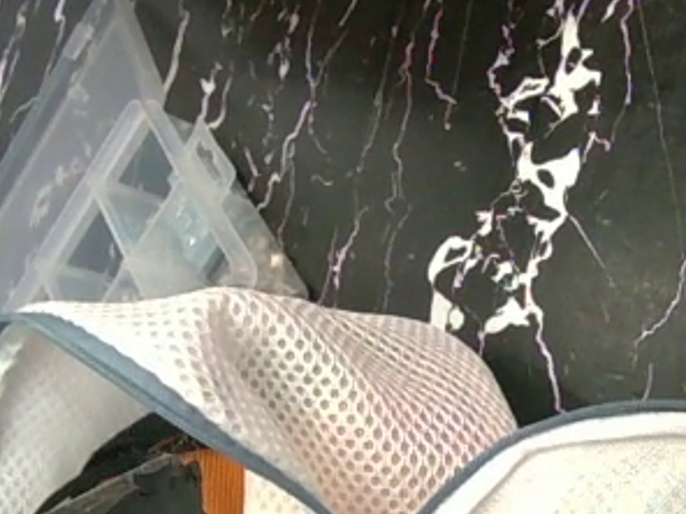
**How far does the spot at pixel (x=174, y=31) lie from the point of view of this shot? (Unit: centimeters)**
55.4 centimeters

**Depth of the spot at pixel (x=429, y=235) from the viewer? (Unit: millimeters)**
383 millimeters

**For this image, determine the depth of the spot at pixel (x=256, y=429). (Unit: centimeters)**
25.4 centimeters

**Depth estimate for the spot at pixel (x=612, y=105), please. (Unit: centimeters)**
33.4 centimeters

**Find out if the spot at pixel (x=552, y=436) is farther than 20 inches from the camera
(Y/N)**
N

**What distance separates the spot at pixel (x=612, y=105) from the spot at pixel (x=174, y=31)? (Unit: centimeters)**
28.7 centimeters

